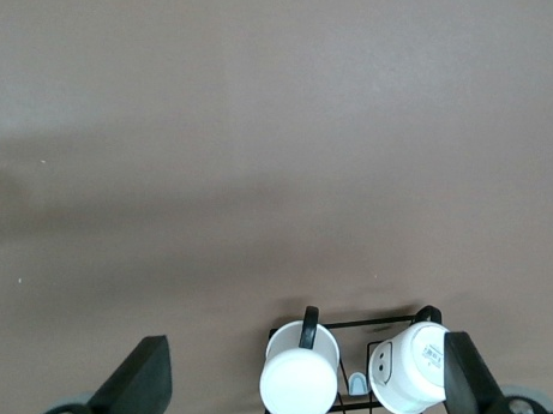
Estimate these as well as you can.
Work out how far the gripper fingertips are from the cup at (300, 379).
Answer: 38.6 cm
